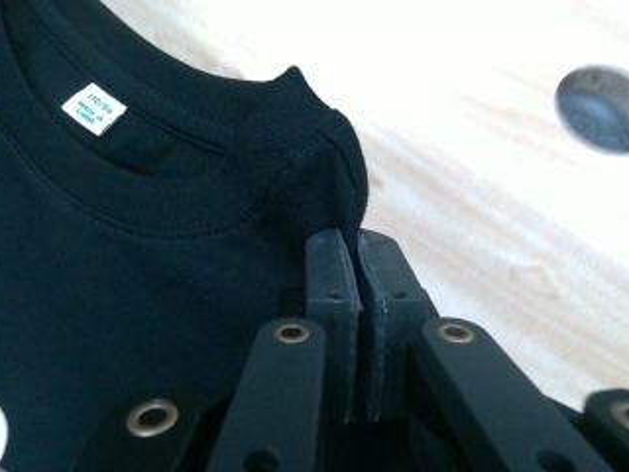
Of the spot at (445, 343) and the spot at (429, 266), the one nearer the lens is the spot at (445, 343).
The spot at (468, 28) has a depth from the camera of 22 centimetres.
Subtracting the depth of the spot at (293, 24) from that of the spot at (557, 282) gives -4 centimetres.
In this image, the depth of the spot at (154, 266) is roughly 15 centimetres.
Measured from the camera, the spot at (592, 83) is 21 centimetres away.
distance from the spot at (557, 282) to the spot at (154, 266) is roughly 16 centimetres
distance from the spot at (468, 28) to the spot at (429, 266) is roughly 13 centimetres
